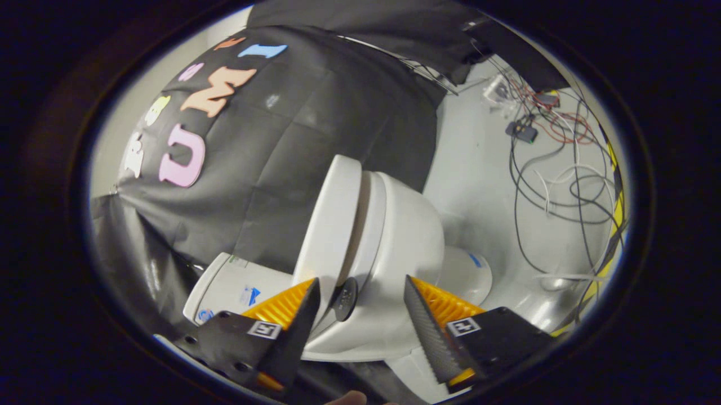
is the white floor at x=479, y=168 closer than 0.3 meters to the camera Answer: no
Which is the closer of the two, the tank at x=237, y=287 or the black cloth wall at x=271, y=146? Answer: the tank
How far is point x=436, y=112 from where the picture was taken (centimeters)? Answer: 93.0 centimeters
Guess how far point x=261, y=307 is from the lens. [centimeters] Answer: 8.5 centimeters
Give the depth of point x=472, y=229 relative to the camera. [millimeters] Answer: 452 millimeters
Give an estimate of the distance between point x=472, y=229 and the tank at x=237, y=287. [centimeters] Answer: 65.6 centimeters
